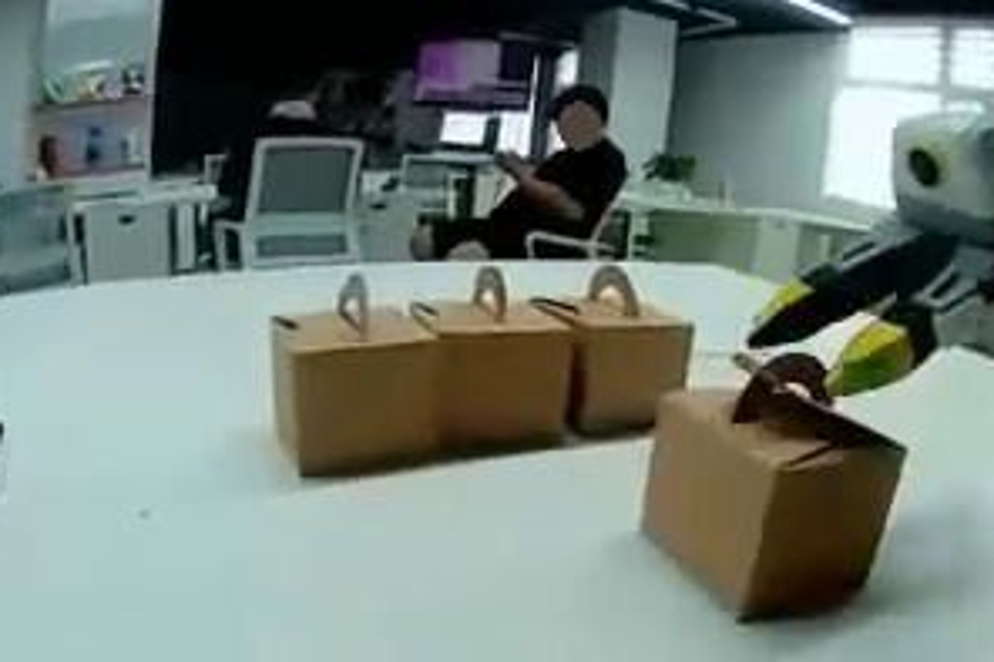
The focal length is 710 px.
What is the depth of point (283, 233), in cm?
249.9
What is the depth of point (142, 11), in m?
2.906
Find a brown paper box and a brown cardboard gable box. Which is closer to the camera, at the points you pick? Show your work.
Brown paper box: at (629, 344), depth ≈ 51.9 cm
Brown cardboard gable box: at (770, 488), depth ≈ 30.4 cm
Depths: 30.4 < 51.9
Answer: brown cardboard gable box
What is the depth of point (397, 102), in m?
5.121
